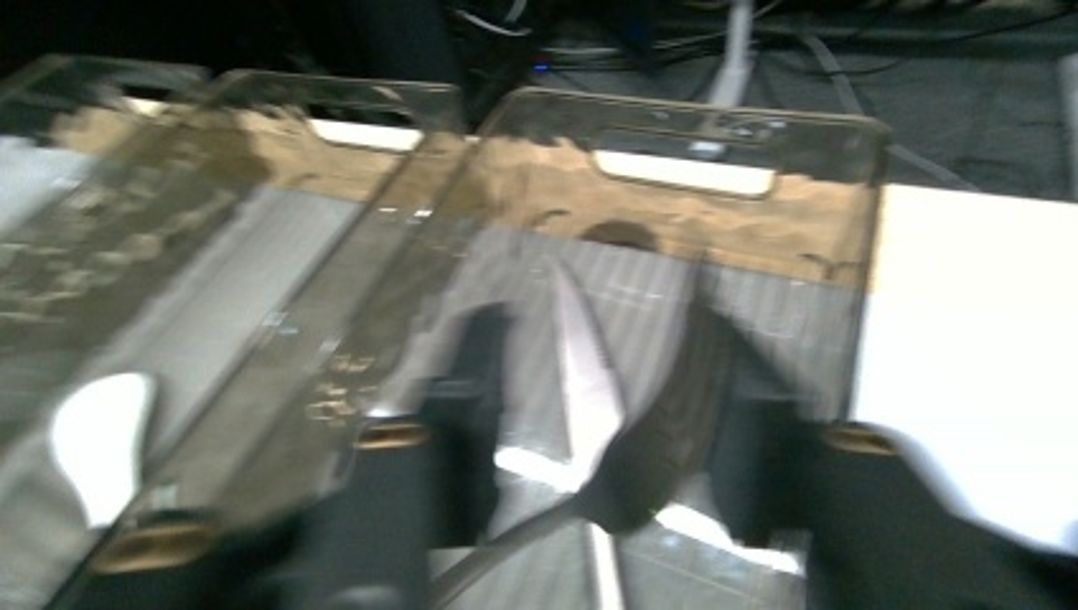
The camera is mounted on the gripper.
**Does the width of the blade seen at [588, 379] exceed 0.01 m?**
Yes.

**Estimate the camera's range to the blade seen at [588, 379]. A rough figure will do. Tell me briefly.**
The camera is separated from the blade seen at [588, 379] by 0.24 m.

